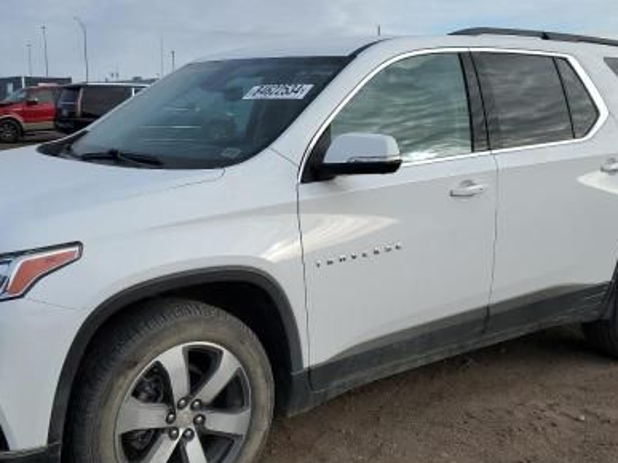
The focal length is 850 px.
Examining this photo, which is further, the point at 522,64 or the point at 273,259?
the point at 522,64

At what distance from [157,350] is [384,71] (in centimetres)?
161

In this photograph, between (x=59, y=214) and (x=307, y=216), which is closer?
(x=59, y=214)

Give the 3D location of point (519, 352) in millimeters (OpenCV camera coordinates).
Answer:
(1279, 736, 5221)

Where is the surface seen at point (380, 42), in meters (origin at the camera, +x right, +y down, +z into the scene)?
(0.31, -0.83, 3.82)

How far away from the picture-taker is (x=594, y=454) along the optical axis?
380cm

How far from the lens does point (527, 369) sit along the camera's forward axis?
4.89 metres

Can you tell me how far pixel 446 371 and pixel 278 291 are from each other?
1.97 m

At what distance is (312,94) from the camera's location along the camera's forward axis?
11.5 feet

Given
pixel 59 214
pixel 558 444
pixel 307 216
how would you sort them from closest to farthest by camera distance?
pixel 59 214 → pixel 307 216 → pixel 558 444

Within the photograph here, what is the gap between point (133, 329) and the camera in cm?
283

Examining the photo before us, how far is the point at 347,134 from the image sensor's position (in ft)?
10.7

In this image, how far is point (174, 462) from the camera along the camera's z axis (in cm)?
310

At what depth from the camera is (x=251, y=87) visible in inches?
149

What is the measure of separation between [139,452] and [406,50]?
2072 millimetres

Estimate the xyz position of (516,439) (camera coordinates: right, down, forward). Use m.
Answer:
(0.95, 0.96, 3.93)

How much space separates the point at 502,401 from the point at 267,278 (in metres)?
1.85

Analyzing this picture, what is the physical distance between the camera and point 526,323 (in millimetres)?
4294

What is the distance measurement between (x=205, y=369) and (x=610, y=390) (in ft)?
8.21

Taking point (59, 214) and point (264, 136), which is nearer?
point (59, 214)

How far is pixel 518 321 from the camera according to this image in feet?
13.9

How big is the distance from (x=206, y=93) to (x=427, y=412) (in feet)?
6.19

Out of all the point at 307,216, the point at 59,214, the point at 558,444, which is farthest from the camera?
the point at 558,444
